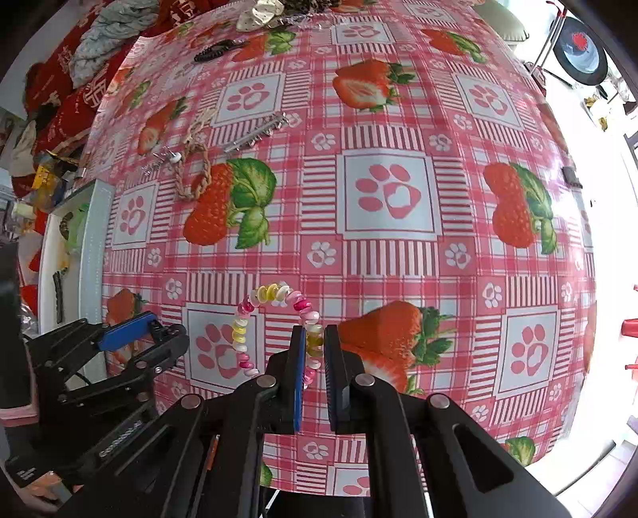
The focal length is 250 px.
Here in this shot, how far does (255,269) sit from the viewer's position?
0.569 ft

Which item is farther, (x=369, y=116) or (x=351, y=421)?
(x=369, y=116)

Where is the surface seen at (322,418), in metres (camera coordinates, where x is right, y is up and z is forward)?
(0.007, -0.105, 0.153)

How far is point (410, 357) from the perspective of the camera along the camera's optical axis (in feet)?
0.485

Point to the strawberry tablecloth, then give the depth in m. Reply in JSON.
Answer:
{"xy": [391, 191], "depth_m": 0.161}

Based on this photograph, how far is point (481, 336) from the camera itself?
0.139 m

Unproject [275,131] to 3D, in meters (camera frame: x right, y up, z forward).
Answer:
(-0.032, 0.121, 0.185)

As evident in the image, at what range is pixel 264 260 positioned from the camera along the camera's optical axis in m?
0.173

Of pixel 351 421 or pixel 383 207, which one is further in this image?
pixel 383 207

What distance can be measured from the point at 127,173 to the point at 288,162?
21.8 centimetres

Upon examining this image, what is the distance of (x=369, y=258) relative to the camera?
0.522 ft

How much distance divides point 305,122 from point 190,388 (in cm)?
24.8

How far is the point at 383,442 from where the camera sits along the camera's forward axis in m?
0.046

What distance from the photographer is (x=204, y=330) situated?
176mm

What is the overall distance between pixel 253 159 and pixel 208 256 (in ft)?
0.288

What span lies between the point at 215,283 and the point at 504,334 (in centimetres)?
22.3

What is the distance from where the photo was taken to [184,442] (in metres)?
0.045
